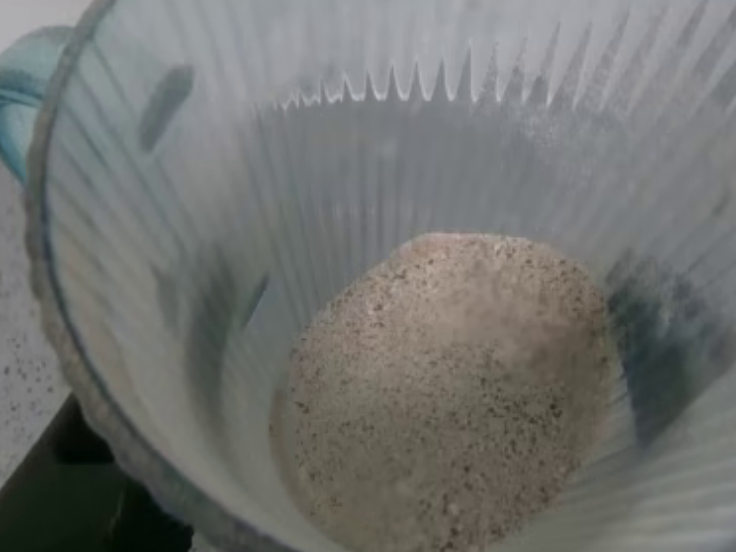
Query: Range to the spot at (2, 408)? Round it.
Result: 27 cm.
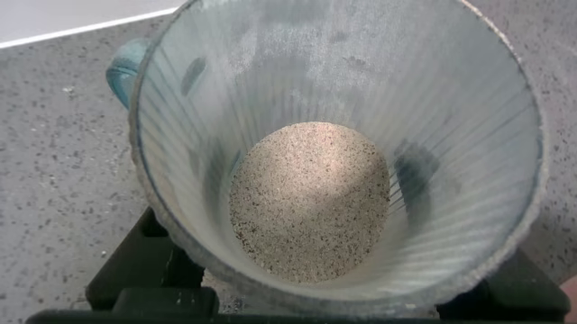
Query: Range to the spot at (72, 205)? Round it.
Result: 17 cm.
